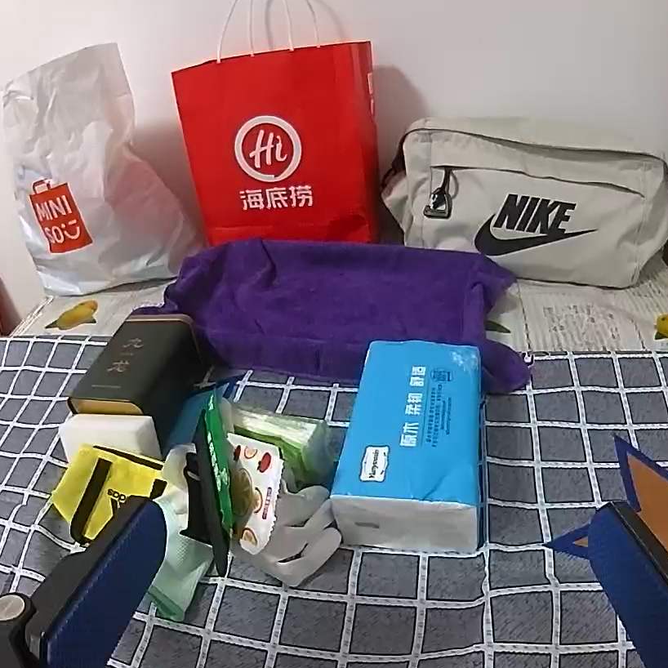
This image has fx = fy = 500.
Which is at less depth: the grey Nike pouch at (x=558, y=202) or the blue tissue pack at (x=404, y=489)?
That would be the blue tissue pack.
How wide does the blue tissue pack at (x=404, y=489) measure? Roughly is fine.
I'd put it at 0.09 m.
